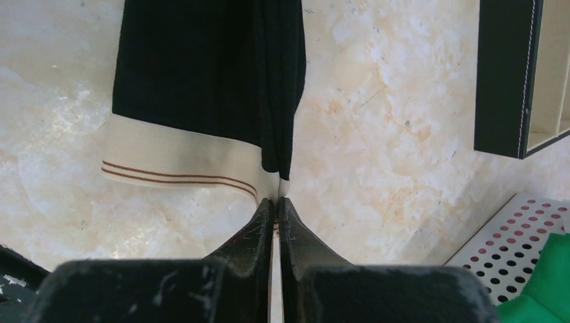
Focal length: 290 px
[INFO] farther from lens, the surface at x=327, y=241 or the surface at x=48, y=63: The surface at x=327, y=241
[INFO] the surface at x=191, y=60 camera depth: 168 millimeters
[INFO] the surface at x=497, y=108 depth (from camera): 291 millimeters
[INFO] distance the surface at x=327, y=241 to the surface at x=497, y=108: 219 millimeters
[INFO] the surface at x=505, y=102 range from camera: 282 millimeters
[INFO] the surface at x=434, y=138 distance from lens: 292 millimeters
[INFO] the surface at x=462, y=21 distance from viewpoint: 272 millimeters
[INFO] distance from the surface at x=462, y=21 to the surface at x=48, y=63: 326 millimeters
